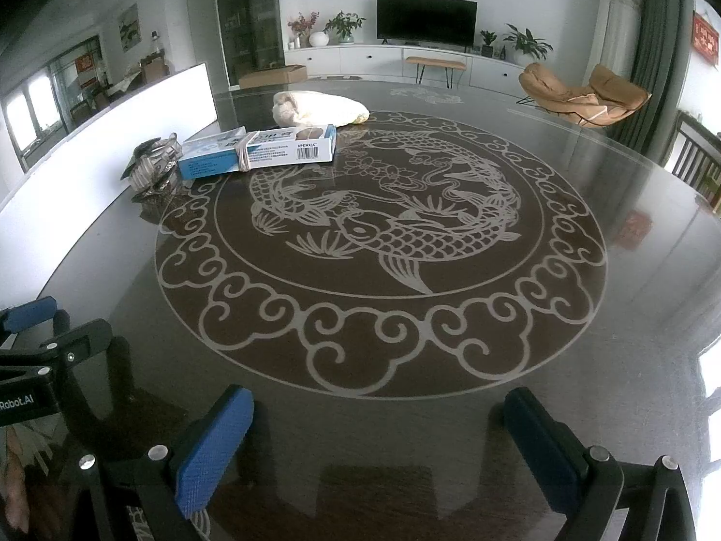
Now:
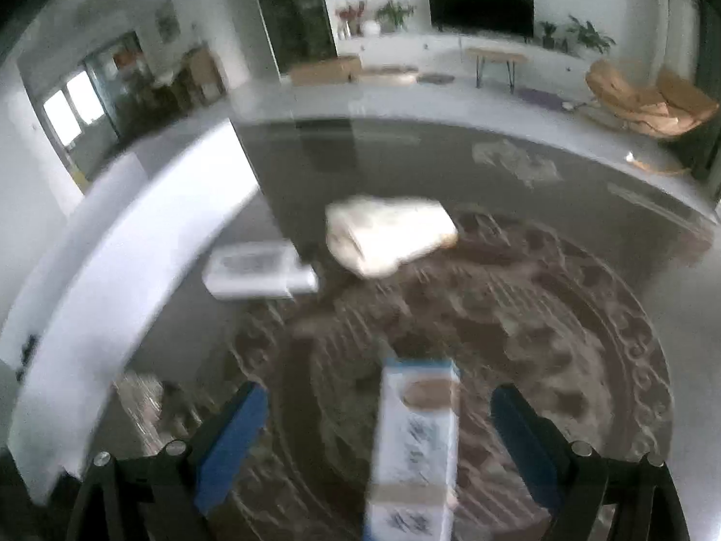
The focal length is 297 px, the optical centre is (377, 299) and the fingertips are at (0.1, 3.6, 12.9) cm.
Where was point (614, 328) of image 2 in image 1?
[510, 160]
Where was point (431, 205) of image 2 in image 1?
[353, 101]
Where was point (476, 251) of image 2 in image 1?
[386, 125]
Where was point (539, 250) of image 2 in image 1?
[438, 126]
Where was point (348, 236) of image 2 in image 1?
[287, 97]
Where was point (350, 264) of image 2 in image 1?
[287, 117]
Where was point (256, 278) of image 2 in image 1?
[210, 144]
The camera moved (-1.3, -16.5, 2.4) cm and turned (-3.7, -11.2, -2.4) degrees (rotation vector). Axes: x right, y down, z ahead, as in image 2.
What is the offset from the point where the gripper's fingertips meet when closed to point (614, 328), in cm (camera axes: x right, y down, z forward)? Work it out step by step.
Same point in image 1: (510, 160)
Lens distortion: too large to triangulate
Depth by eye: about 18.0 cm
Right of the camera: about 19.0 cm
Down from the camera: about 2.3 cm
From the fingertips = (right, down, depth) - fingertips = (19.0, 2.3, 18.0) - (0.1, 3.6, 12.9) = (18.9, -1.3, 5.1) cm
Between the fingers? no
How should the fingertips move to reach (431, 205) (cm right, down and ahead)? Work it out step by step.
Same point in image 1: (353, 101)
Lens distortion: too large to triangulate
Depth by eye: about 24.2 cm
Right of the camera: about 4.6 cm
Down from the camera: about -8.0 cm
From the fingertips = (right, down, depth) - fingertips = (4.6, -8.0, 24.2) - (0.1, 3.6, 12.9) = (4.5, -11.6, 11.3) cm
Between the fingers? no
